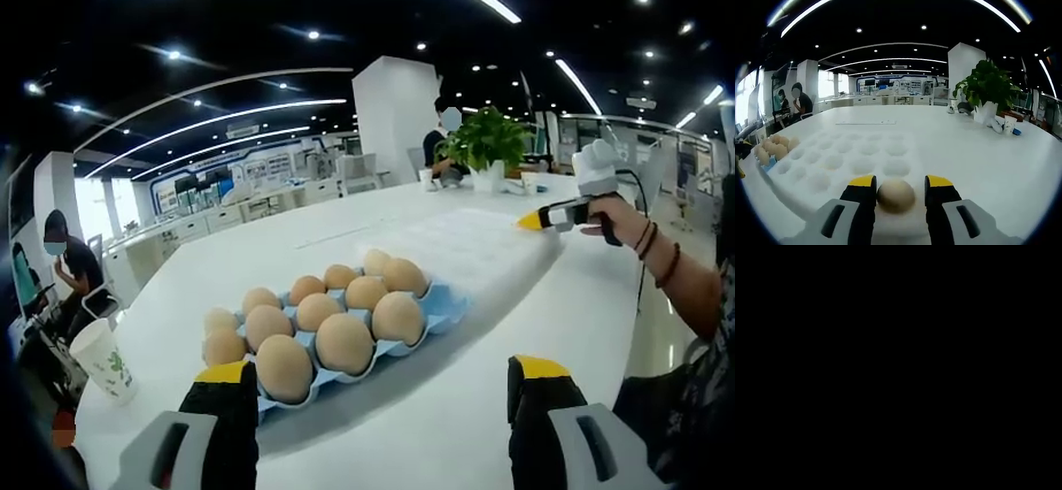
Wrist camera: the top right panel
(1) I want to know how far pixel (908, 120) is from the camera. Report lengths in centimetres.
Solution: 48.9 centimeters
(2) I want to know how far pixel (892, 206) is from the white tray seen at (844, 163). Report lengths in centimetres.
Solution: 11.4 centimeters
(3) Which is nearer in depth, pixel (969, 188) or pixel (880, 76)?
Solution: Pixel (969, 188)
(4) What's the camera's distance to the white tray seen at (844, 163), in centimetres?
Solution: 15.4 centimeters
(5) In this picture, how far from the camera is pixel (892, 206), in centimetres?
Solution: 7.8 centimeters
